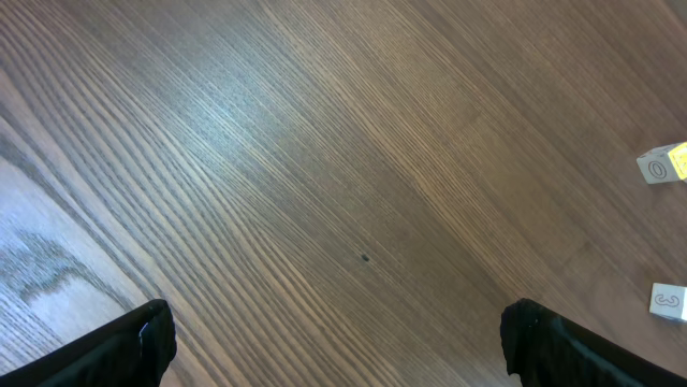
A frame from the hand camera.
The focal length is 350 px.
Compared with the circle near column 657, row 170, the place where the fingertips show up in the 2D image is lower.
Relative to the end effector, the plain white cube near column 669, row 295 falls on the right.
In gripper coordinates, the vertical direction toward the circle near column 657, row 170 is down.
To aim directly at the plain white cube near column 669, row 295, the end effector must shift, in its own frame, down.
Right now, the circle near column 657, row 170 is 0.410m from the gripper tips.
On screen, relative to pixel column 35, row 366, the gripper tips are higher.
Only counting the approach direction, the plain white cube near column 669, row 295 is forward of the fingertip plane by 0.187m.
